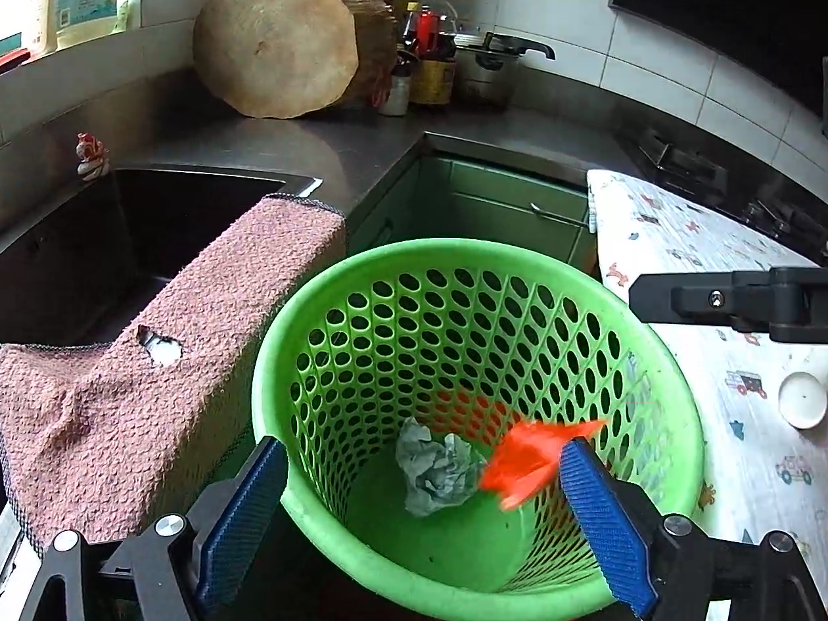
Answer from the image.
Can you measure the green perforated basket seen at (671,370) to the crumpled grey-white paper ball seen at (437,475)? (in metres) approximately 0.238 m
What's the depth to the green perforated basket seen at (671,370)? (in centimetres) approximately 23.6 cm
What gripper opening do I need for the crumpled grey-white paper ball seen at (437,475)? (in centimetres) approximately 8.8 cm
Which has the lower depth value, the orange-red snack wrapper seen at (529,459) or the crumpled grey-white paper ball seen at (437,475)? the orange-red snack wrapper
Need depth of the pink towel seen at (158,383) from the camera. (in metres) approximately 0.208 m
